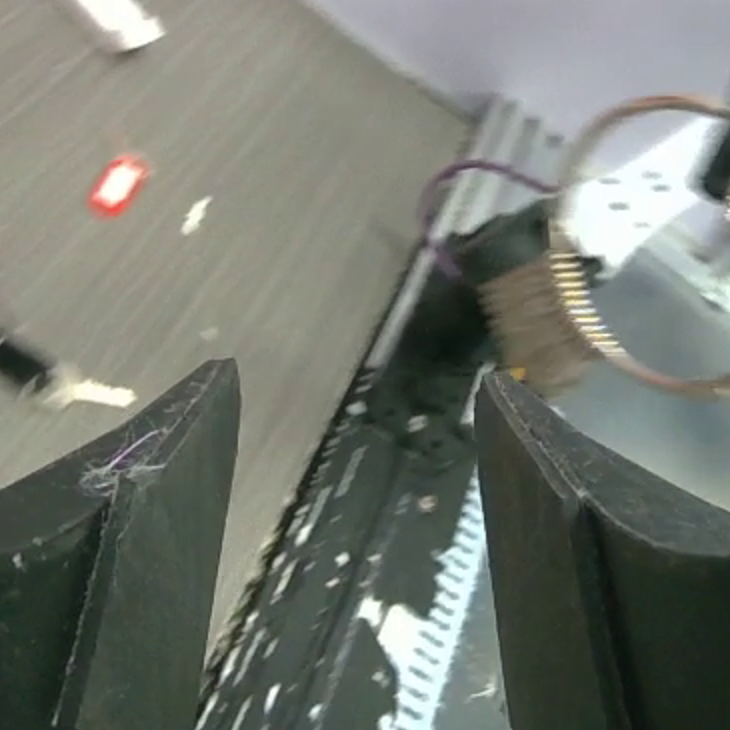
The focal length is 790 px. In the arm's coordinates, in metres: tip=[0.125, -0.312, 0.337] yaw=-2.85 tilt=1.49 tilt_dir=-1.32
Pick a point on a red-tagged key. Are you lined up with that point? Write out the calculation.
Red-tagged key: pixel (129, 173)
Spot straight below the gripper: (68, 646)
Error right in the image ≈ -0.023 m, ignoring height (the point only appears right of the landing spot because of the viewpoint)
Error up in the image ≈ 0.296 m
Image right, in the arm's axes = (cos(yaw), sin(yaw)) = (cos(-2.85), sin(-2.85)) = (-0.958, -0.287)
Image up, in the arm's axes = (-sin(yaw), cos(yaw)) = (0.287, -0.958)
Move = error right × image right + error up × image up = -0.023 × (-0.958, -0.287) + 0.296 × (0.287, -0.958) = (0.107, -0.277) m
New position = tip + move = (0.125, -0.312) + (0.107, -0.277) = (0.232, -0.589) m
Distance to move = √(0.107² + (-0.277)²) = 0.297 m
Lined up (within 0.02 m)? 0.297 ≥ 0.02, so no
